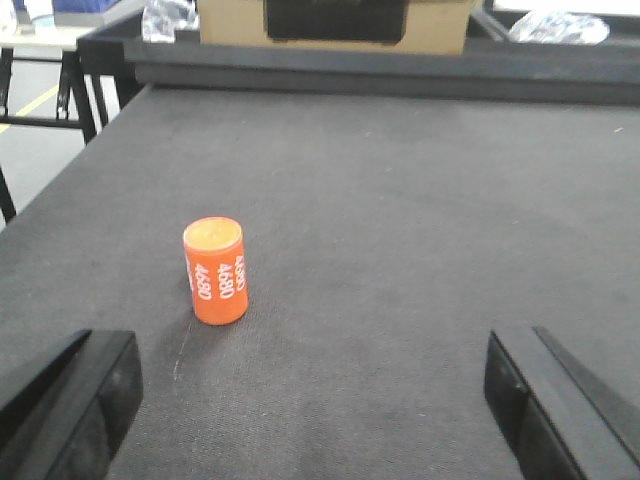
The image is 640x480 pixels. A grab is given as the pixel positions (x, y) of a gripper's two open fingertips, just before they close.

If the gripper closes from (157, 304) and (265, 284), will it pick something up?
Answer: No

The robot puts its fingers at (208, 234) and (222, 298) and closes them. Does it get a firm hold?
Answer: Yes

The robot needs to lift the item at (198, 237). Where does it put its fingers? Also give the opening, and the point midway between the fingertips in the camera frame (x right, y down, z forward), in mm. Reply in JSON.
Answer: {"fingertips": [[173, 268], [256, 259]], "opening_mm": 67, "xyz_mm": [-77, 38, 408]}

